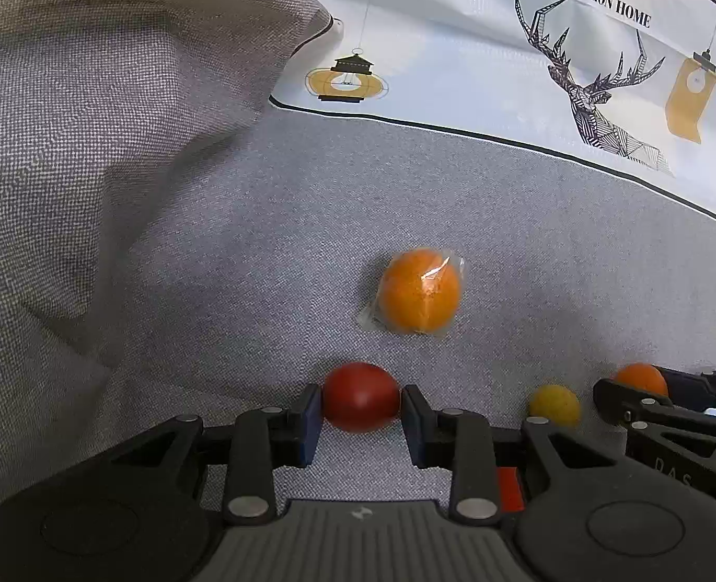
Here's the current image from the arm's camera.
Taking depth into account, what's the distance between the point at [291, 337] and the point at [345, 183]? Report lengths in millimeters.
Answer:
103 mm.
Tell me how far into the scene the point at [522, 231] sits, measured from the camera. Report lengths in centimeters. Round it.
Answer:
23 cm.
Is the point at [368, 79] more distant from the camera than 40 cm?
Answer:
No.
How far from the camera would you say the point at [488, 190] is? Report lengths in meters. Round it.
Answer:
0.24 m.
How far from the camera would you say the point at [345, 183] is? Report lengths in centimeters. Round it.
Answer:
23 cm.
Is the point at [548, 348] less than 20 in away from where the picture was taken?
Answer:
Yes.
